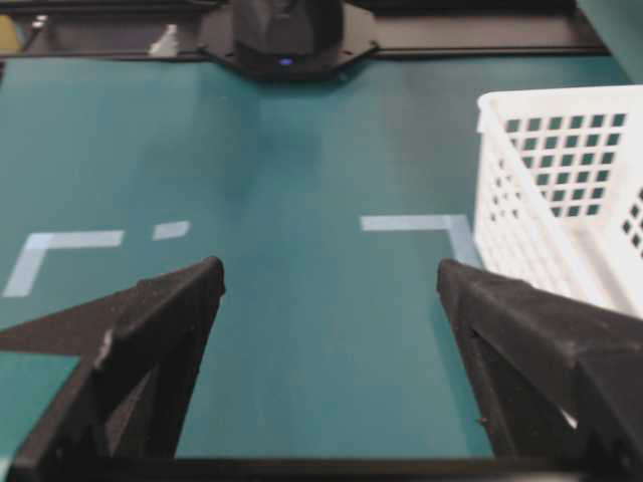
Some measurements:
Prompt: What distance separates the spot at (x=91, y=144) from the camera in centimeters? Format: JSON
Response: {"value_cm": 61.5}

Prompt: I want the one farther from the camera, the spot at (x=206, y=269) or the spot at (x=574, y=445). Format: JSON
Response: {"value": "spot at (x=206, y=269)"}

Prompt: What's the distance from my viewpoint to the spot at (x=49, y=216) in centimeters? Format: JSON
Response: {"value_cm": 53.8}

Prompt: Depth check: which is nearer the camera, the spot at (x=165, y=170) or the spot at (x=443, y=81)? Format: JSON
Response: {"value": "spot at (x=165, y=170)"}

